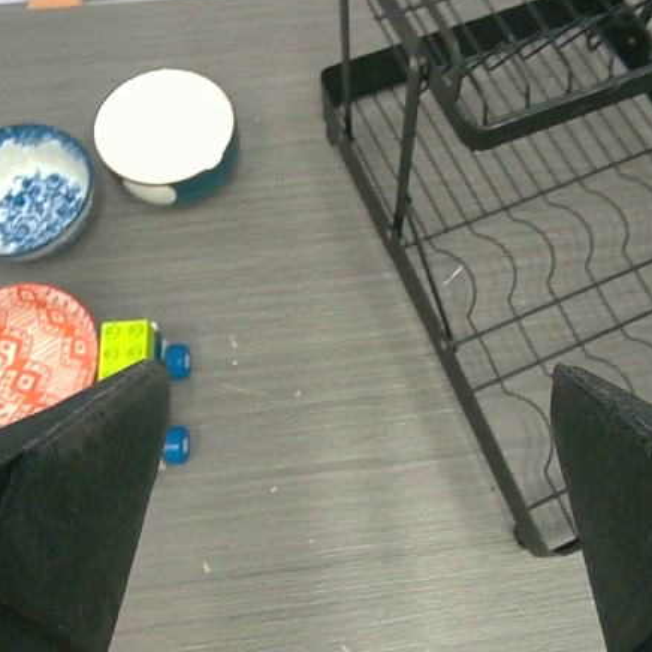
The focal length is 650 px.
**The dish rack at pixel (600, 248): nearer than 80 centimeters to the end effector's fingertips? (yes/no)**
yes

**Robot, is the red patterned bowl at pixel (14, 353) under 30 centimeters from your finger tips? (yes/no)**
no

